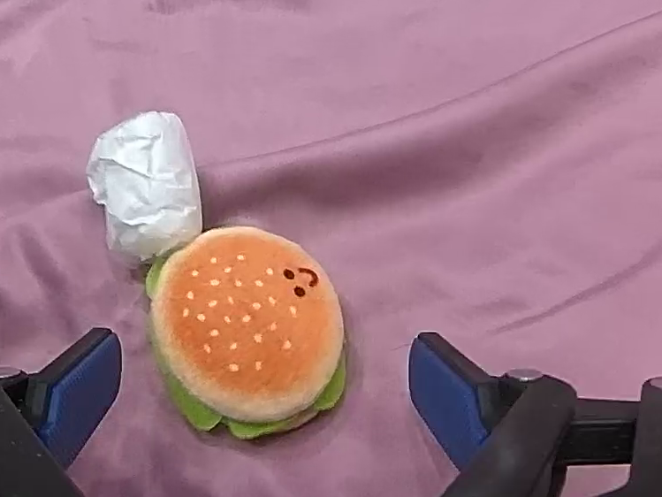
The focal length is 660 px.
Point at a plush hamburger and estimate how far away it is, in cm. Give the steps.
Position in the image: (247, 320)
Edge pixels: (224, 228), (270, 433)
Size in the image = √((270 - 224)² + (433 - 228)²) = 210 px
True size ≈ 5.5 cm
Depth = focal length × true size / size in the image = 660 × 5.5 / 210 = 17.3 cm
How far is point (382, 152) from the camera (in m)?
0.212
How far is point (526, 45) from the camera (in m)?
0.233
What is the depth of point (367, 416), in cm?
16.8
